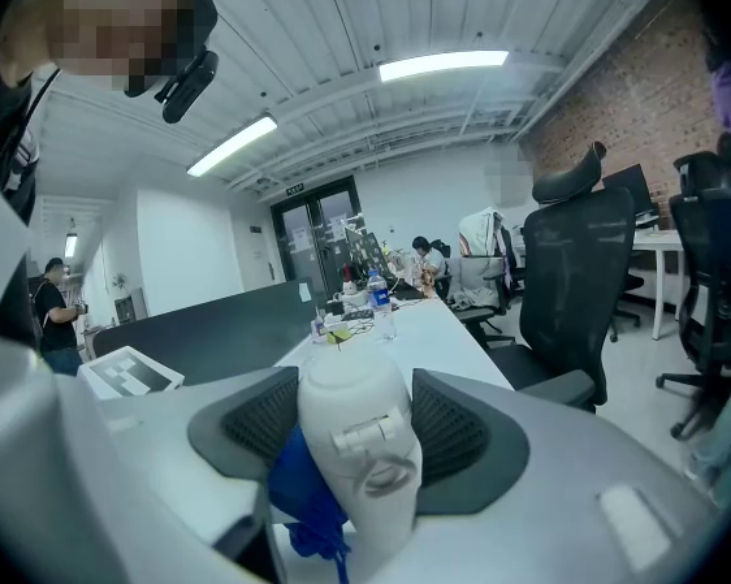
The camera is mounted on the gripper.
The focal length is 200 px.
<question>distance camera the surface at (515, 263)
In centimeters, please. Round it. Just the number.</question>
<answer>225</answer>
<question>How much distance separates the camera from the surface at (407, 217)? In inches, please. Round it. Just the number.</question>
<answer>124</answer>
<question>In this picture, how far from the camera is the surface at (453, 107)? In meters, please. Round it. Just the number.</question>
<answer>1.81</answer>
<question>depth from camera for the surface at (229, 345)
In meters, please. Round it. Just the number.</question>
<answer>0.43</answer>
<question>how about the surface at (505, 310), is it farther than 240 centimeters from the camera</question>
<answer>no</answer>
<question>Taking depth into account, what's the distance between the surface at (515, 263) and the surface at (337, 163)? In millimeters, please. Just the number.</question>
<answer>3112</answer>
